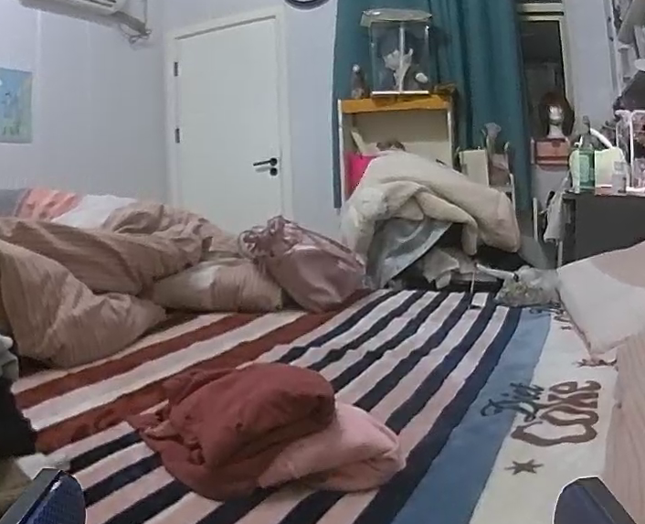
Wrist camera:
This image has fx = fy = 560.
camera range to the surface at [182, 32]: 3.77 meters.
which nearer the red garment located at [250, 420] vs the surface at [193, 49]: The red garment located at [250, 420].
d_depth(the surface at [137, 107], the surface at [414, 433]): 2.99 meters.
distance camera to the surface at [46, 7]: 2.80 meters.
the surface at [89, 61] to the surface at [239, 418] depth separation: 2.66 meters.
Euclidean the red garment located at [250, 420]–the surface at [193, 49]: 3.75 meters.
